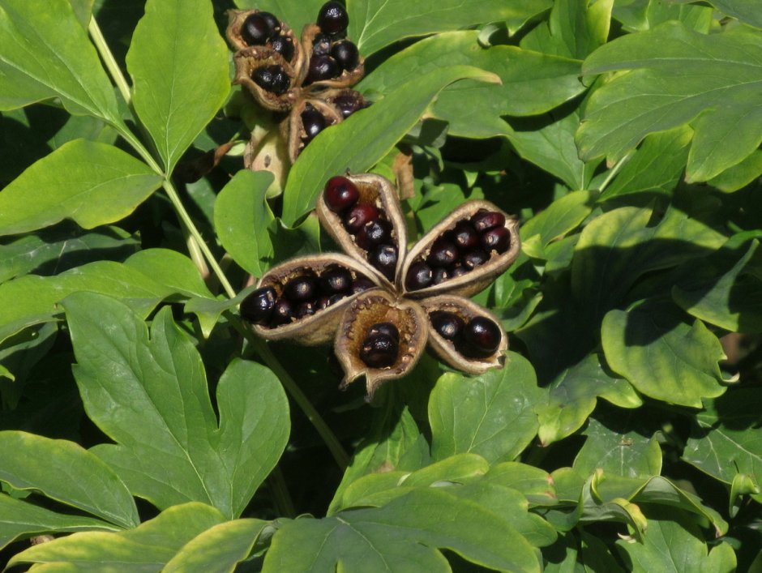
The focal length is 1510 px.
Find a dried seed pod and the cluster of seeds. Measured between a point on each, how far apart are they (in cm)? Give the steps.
Dried seed pod: pixel (307, 299), depth ≈ 50.7 cm
Cluster of seeds: pixel (301, 296), depth ≈ 50.4 cm
Offset in the image plane ≈ 0.2 cm
Depth offset = 50.7 - 50.4 = 0.3 cm
Distance = sqrt(offset in the image plane^2 + depth offset^2) = sqrt(0.2^2 + 0.3^2) = 0.4 cm
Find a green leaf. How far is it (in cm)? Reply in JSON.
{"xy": [174, 409], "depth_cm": 49.1}
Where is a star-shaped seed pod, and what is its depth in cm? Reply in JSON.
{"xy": [389, 284], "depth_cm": 51.9}
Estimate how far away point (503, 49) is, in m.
0.57
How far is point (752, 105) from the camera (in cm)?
46.9
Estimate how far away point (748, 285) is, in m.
0.50
